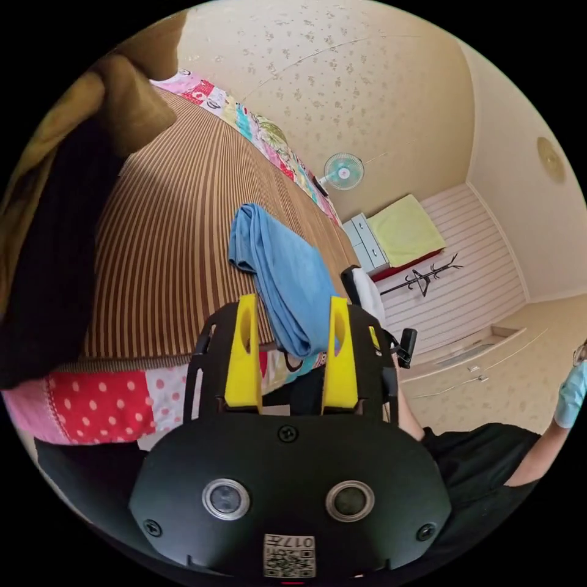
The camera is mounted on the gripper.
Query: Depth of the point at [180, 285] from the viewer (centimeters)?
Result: Estimated at 19.9 cm.
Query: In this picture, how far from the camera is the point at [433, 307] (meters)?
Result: The camera is 2.296 m from the point at [433, 307].
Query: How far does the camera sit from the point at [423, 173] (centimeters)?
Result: Close to 173.1 cm.
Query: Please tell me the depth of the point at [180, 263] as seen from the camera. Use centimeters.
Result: Roughly 20.8 cm.
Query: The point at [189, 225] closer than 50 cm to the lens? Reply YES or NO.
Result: YES
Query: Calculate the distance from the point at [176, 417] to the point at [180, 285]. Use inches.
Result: The distance is about 6.6 in.
